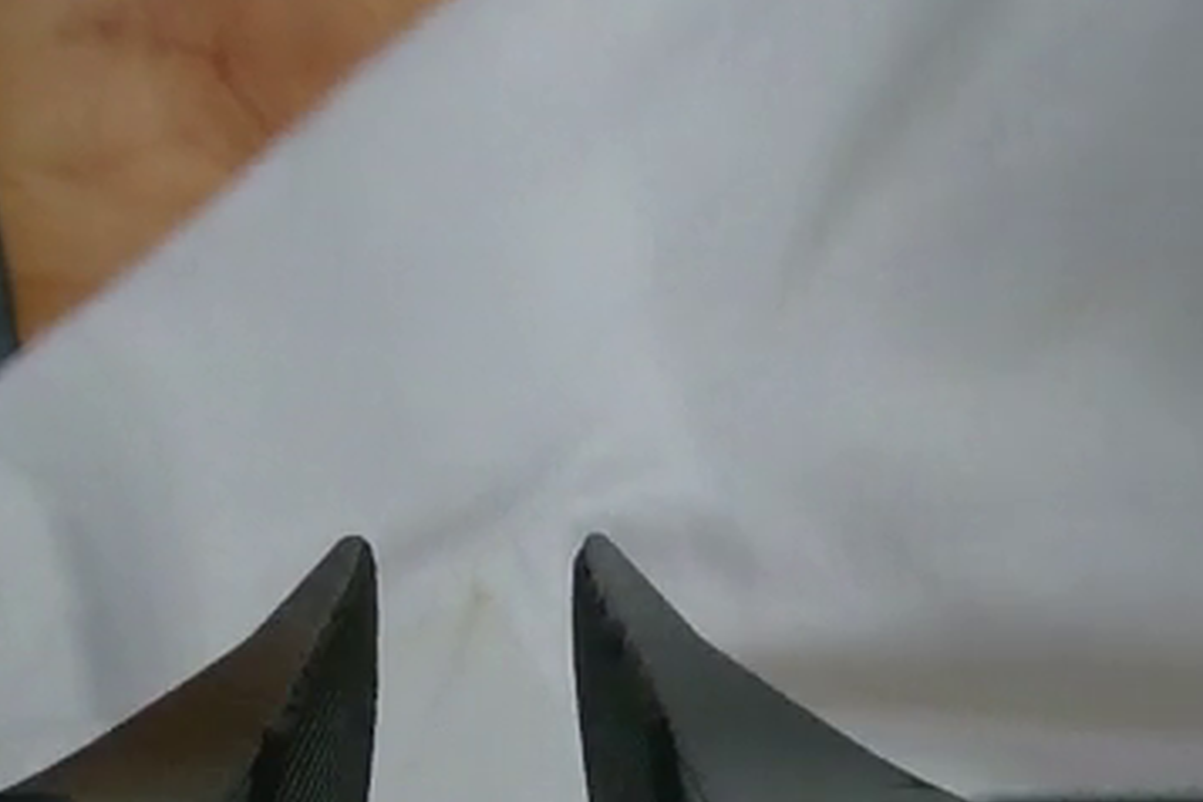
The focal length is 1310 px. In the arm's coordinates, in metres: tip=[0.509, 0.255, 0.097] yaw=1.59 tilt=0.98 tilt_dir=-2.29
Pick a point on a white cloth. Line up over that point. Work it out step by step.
White cloth: at (985, 207)
Going straight down, the gripper lands at: (846, 448)
Error right in the image ≈ 0.019 m
Error up in the image ≈ 0.038 m
Image right, in the arm's axes = (cos(yaw), sin(yaw)) = (cos(1.59), sin(1.59)) = (-0.019, 1.000)
Image up, in the arm's axes = (-sin(yaw), cos(yaw)) = (-1.000, -0.019)
Move = error right × image right + error up × image up = 0.019 × (-0.019, 1.000) + 0.038 × (-1.000, -0.019) = (-0.038, 0.018) m
Target = tip + move = (0.509, 0.255) + (-0.038, 0.018) = (0.471, 0.273) m
Length of the move = √((-0.038)² + 0.018²) = 0.042 m
Already lined up (within 0.02 m)? 0.042 ≥ 0.02, so no
